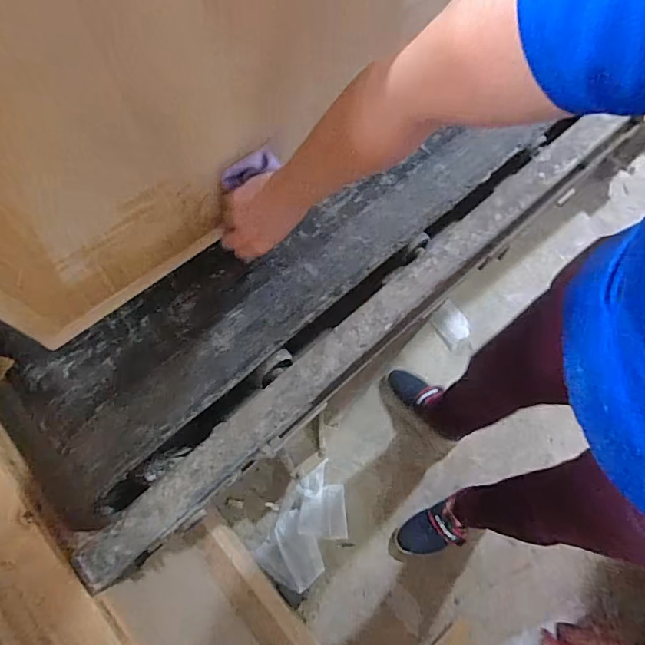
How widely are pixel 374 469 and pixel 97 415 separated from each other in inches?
31.80

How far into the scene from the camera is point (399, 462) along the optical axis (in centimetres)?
120.6

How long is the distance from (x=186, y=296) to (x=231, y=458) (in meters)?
0.212

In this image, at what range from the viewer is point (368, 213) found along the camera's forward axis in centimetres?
64.4

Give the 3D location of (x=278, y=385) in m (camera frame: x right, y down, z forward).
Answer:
(-0.054, 0.076, 0.570)

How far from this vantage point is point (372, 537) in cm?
113.9

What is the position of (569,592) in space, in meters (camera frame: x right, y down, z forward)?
(0.569, 0.622, 1.079)

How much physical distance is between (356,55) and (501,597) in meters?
1.148

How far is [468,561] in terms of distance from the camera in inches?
43.86

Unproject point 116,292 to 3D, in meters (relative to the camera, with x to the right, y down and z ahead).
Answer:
(-0.250, -0.036, 0.569)

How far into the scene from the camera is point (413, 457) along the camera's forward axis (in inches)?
47.75

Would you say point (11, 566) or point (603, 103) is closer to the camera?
point (603, 103)

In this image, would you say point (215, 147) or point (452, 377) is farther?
point (452, 377)

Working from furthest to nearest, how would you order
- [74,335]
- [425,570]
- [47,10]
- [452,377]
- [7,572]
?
[452,377], [425,570], [74,335], [7,572], [47,10]

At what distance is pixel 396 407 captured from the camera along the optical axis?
1.232 metres

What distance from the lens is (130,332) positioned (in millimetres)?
578

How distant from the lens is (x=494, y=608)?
106.9 cm

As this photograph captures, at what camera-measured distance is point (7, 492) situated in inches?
20.09

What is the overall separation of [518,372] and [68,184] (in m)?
0.681

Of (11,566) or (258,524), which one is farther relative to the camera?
(258,524)

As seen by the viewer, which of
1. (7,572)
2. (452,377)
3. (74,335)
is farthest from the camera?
(452,377)

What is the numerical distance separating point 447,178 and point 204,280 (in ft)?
1.192

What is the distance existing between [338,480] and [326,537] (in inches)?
5.27
